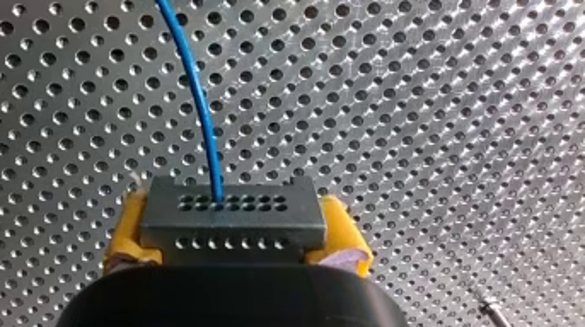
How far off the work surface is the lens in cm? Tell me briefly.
It's 30.1 centimeters up.
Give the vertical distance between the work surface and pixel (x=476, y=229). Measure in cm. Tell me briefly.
Its height is 0.0 centimeters.
